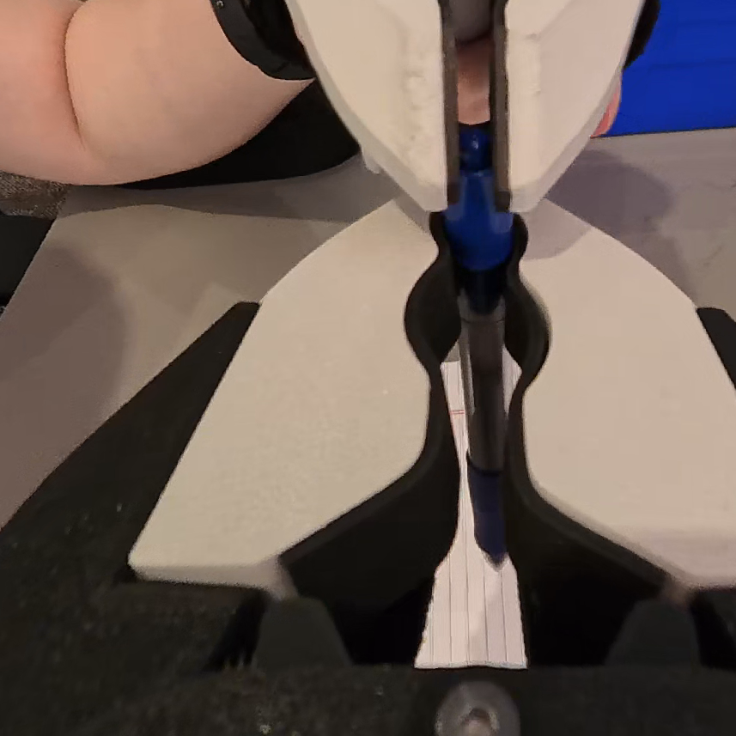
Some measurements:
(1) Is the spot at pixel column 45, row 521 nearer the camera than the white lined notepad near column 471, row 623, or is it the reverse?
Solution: the spot at pixel column 45, row 521
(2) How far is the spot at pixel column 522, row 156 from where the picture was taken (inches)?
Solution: 3.3 inches
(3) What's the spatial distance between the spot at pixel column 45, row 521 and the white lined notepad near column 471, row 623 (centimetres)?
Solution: 21.8 centimetres
